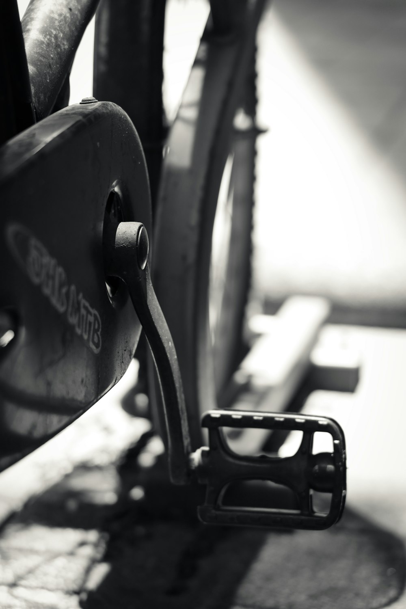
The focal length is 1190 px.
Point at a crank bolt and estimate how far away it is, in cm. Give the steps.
Location: (142, 247)
Edges: (142, 226), (142, 270)
Span in the image = 270 - 226 = 44 px
True span ~ 2.4 cm
Depth = focal length * true span / span in the image = 1190 * 2.4 / 44 = 64.9 cm
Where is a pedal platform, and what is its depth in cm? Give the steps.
Location: (272, 471)
Edges: (198, 463), (345, 478)
Span in the image = sqrt((345 - 198)**2 + (478 - 463)**2) = 148 px
True span ~ 9.4 cm
Depth = focal length * true span / span in the image = 1190 * 9.4 / 148 = 75.6 cm
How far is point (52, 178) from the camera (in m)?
0.575
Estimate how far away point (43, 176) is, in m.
0.567
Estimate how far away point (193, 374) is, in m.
0.938
